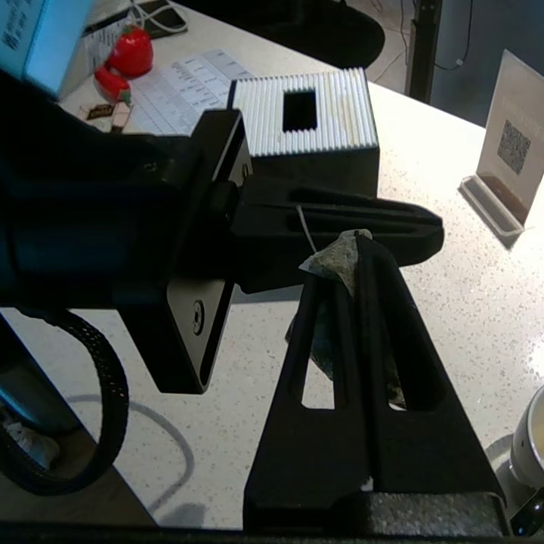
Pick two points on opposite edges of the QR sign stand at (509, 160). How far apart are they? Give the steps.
True size ≈ 16.6 cm
Opposite edges: (488, 224), (538, 74)
Size in the image = √((538 − 488)² + (224 − 74)²) = 158 px
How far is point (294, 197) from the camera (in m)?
0.192
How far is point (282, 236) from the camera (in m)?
0.175
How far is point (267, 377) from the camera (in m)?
0.439
